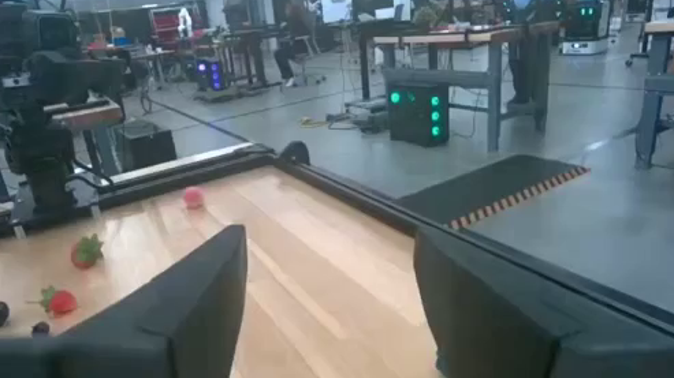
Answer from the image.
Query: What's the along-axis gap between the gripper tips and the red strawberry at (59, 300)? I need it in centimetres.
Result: Around 27.9 cm.
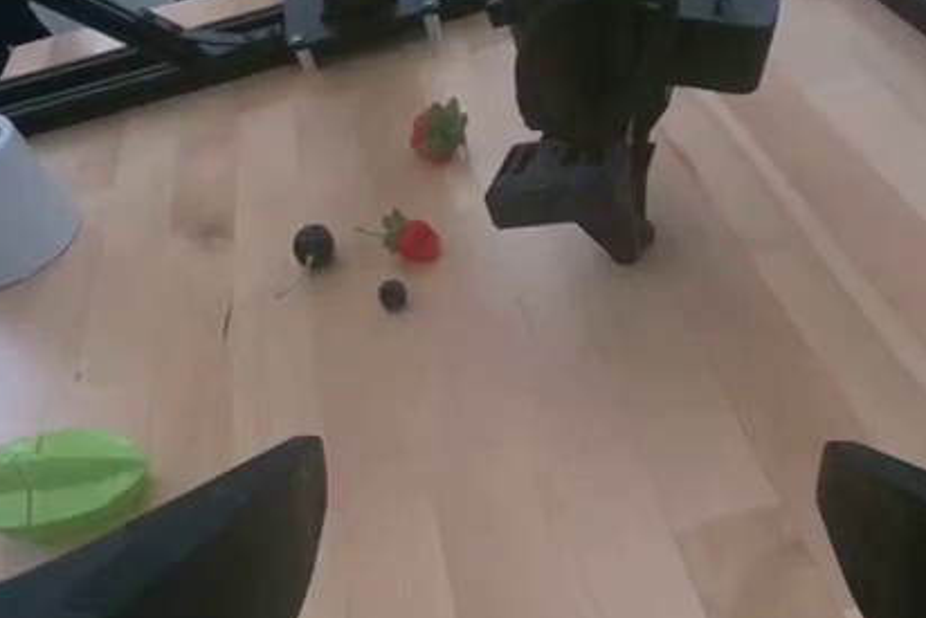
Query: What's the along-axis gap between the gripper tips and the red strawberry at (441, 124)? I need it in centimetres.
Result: Around 39.8 cm.
